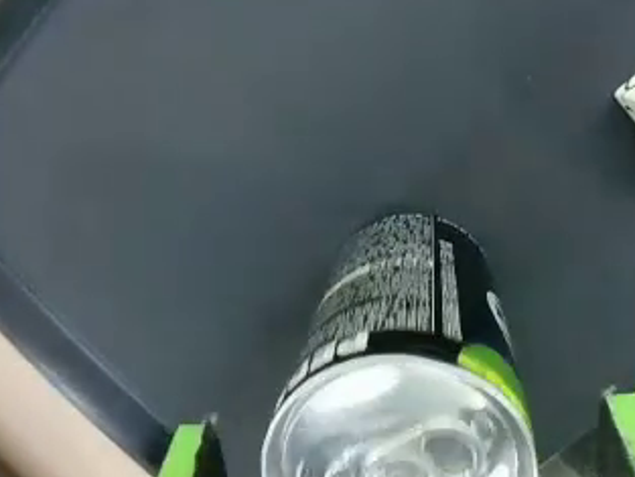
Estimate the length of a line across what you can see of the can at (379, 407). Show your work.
True size ≈ 4.8 cm
Edges: (267, 434), (515, 376)
Size in pixels = √((515 - 267)² + (434 - 376)²) = 255 px
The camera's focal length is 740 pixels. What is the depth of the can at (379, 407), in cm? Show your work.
Distance from the camera = focal length × true size / size in pixels = 740 × 4.8 / 255 = 13.9 cm
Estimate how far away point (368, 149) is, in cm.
23.3
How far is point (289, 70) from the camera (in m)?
0.228
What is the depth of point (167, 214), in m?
0.242
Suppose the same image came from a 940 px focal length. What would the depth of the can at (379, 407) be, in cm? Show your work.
Distance from the camera = focal length × true size / size in pixels = 940 × 4.8 / 255 = 17.7 cm
